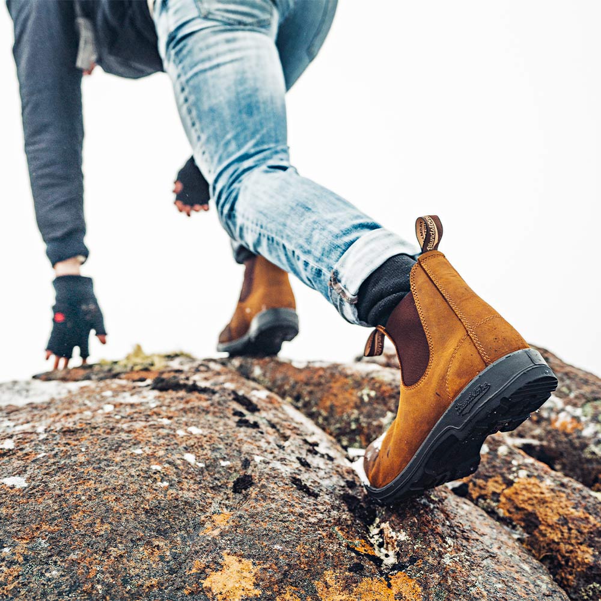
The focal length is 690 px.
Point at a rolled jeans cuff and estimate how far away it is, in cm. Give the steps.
Pixel: (363, 267)
Edge pixels: (334, 306), (390, 231)
Apparent size = √((390 − 334)² + (306 − 231)²) = 94 px
Actual size ≈ 10.7 cm
Distance from the camera = focal length × actual size / apparent size = 690 × 10.7 / 94 = 78.5 cm
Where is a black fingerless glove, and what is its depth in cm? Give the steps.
Pixel: (74, 316)
Edge pixels: (70, 357), (78, 275)
Apparent size = √((78 − 70)² + (357 − 275)²) = 82 px
Actual size ≈ 14.3 cm
Distance from the camera = focal length × actual size / apparent size = 690 × 14.3 / 82 = 120.3 cm
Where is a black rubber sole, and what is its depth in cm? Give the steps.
Pixel: (473, 422)
Edge pixels: (383, 503), (544, 359)
Apparent size = √((544 − 383)² + (503 − 359)²) = 216 px
Actual size ≈ 23.0 cm
Distance from the camera = focal length × actual size / apparent size = 690 × 23.0 / 216 = 73.5 cm
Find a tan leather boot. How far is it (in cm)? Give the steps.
Pixel: (448, 378)
Edge pixels: (431, 487), (438, 220)
Apparent size = √((438 − 431)² + (487 − 220)²) = 267 px
Actual size ≈ 29.7 cm
Distance from the camera = focal length × actual size / apparent size = 690 × 29.7 / 267 = 76.8 cm
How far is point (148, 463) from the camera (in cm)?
81.6
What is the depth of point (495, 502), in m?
0.957
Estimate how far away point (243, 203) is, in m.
0.890
